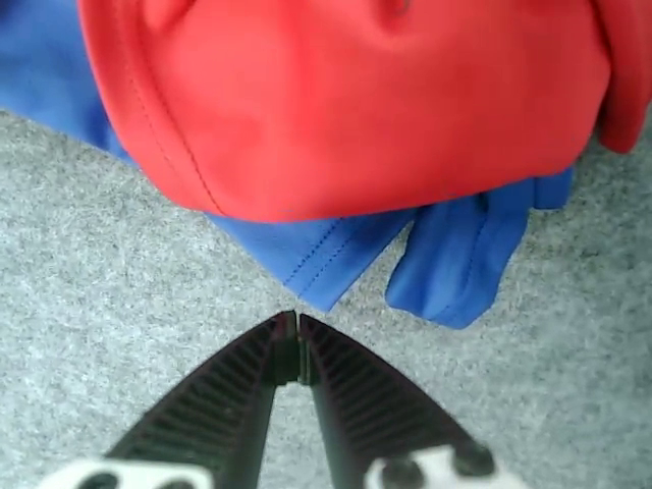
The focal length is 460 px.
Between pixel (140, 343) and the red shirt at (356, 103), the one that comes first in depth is the red shirt at (356, 103).
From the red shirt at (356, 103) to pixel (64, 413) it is 8 inches.
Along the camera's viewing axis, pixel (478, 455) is 3 inches out.
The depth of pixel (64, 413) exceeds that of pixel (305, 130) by 4 inches.
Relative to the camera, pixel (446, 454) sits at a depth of 3 inches.
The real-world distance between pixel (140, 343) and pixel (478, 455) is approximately 7 inches.
